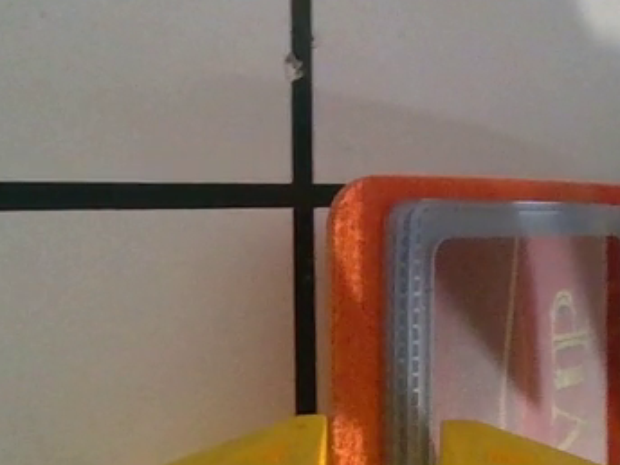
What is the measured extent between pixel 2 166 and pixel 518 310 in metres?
0.078

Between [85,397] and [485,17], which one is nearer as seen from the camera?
[85,397]

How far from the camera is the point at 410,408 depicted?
9.4cm

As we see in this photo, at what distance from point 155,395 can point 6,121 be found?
4.4cm

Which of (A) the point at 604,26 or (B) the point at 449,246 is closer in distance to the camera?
(B) the point at 449,246

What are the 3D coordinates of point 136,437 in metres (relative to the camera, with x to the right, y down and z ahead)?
(-0.025, 0.030, 0.108)

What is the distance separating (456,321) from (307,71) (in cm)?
4.8

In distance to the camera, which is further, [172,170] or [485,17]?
[485,17]

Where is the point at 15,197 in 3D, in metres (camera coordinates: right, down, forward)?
(-0.040, -0.005, 0.100)

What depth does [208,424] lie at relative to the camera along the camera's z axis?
11.2 centimetres

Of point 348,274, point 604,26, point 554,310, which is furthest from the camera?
point 604,26

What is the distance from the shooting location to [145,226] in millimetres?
107

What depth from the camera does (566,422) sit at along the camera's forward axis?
11.8 cm

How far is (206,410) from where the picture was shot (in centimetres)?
11.2

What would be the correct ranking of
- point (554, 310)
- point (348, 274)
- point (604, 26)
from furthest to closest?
point (604, 26), point (554, 310), point (348, 274)

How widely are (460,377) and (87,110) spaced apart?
0.066 metres

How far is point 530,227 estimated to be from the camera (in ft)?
0.363

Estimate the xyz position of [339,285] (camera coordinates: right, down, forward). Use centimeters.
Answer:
(0.4, 0.7, 9.3)

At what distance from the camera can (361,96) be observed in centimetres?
12.2

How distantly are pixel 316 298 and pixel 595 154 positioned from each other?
0.233 feet

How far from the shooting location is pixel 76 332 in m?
0.104

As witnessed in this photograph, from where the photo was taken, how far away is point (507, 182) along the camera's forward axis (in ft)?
0.365
